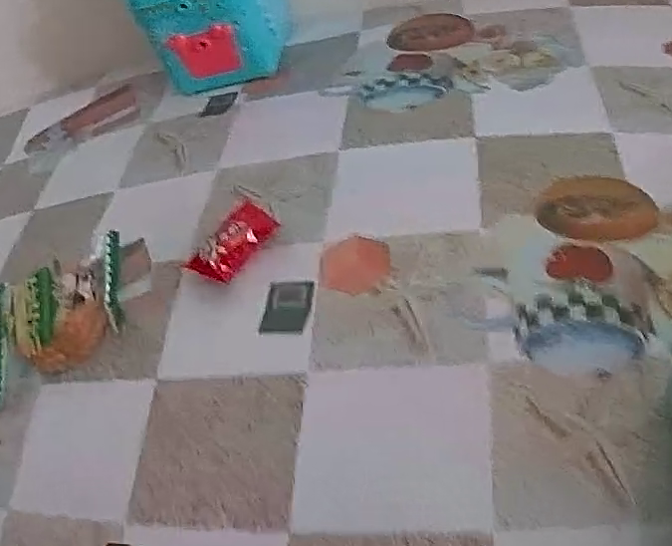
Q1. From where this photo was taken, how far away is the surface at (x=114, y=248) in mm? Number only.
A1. 290

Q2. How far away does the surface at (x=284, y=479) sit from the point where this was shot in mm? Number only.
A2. 203

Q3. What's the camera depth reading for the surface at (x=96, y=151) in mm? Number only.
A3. 377

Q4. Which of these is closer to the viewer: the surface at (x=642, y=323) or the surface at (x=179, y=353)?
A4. surface at (x=642, y=323)

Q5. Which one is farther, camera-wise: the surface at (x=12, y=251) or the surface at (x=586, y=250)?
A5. surface at (x=12, y=251)

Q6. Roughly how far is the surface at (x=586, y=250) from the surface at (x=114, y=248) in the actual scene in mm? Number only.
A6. 217

